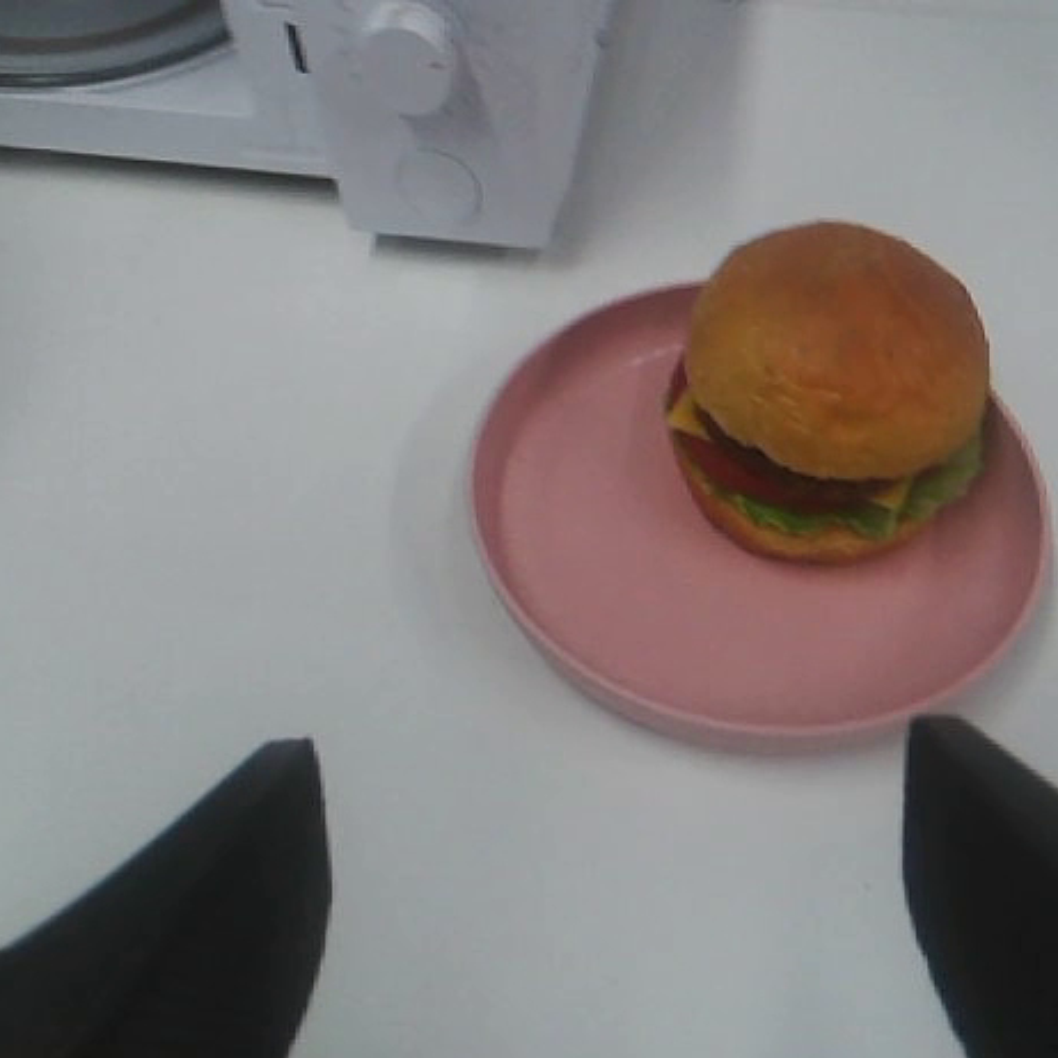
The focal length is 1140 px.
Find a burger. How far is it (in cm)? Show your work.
Position in the image: (825, 395)
Edge pixels: (811, 559), (843, 222)
Span in the image = √((843 - 811)² + (559 - 222)²) = 339 px
Actual span ≈ 11.7 cm
Distance from the camera = focal length · actual span / span in the image = 1140 · 11.7 / 339 = 39.3 cm
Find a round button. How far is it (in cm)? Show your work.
Position in the image: (408, 51)
Edge pixels: (360, 58), (456, 58)
Span in the image = 456 - 360 = 96 px
Actual span ≈ 3.6 cm
Distance from the camera = focal length · actual span / span in the image = 1140 · 3.6 / 96 = 42.8 cm
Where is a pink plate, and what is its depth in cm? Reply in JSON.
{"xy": [715, 642], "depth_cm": 40.6}
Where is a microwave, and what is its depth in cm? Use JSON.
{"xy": [440, 108], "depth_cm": 45.7}
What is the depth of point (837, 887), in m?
0.358
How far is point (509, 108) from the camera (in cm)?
45.3
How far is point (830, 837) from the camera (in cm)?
36.7
